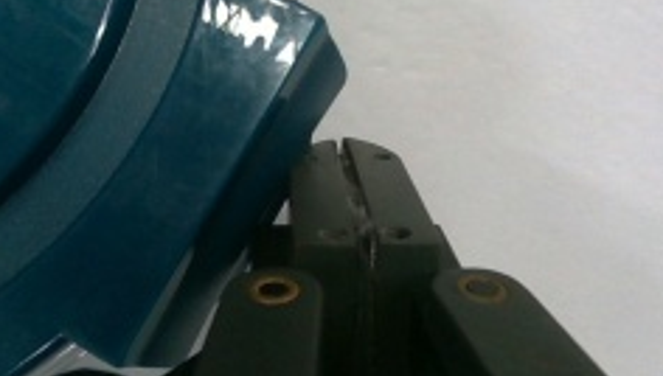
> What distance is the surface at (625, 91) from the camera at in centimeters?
~14.7 cm
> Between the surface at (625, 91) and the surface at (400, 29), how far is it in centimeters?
~5.5 cm
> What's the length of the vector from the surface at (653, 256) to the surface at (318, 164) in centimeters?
~8.7 cm
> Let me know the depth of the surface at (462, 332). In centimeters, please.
~6.7 cm
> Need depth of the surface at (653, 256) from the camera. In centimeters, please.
~14.1 cm
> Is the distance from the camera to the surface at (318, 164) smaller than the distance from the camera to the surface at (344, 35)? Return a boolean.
true
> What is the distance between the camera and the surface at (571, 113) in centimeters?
~14.6 cm
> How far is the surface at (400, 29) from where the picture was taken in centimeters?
~15.0 cm
